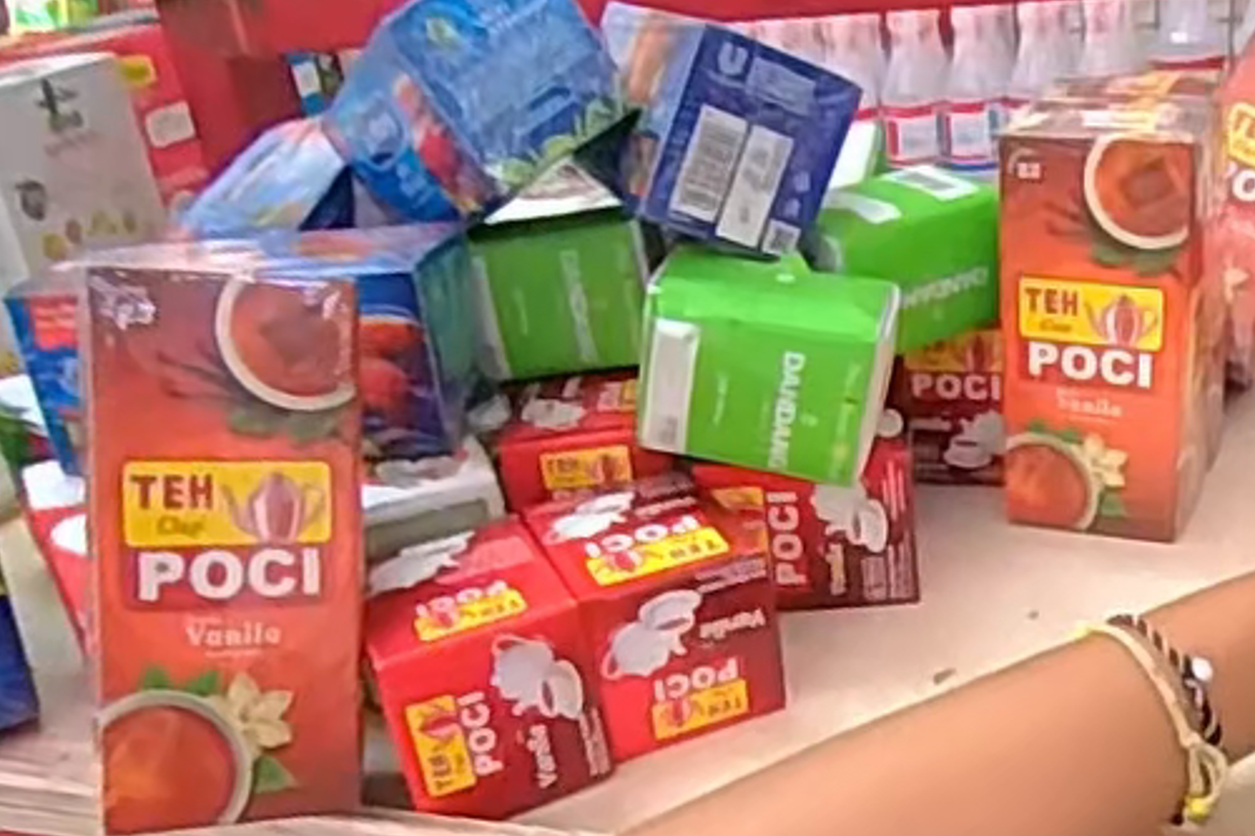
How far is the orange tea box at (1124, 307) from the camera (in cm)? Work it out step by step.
Opposite edges: (1115, 76), (1121, 538)
True span ≈ 16.2 cm
Span in pixels = √((1121 - 1115)² + (538 - 76)²) = 462 px
Focal length ≈ 1440 px
Distance = focal length × true span / span in pixels = 1440 × 16.2 / 462 = 50.5 cm
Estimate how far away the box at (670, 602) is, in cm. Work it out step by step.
Opposite edges: (626, 486), (709, 733)
True span ≈ 7.9 cm
Span in pixels = √((709 - 626)² + (733 - 486)²) = 261 px
Distance = focal length × true span / span in pixels = 1440 × 7.9 / 261 = 43.6 cm
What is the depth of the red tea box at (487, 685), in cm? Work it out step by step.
Opposite edges: (437, 541), (526, 811)
True span ≈ 8.2 cm
Span in pixels = √((526 - 437)² + (811 - 541)²) = 284 px
Distance = focal length × true span / span in pixels = 1440 × 8.2 / 284 = 41.6 cm
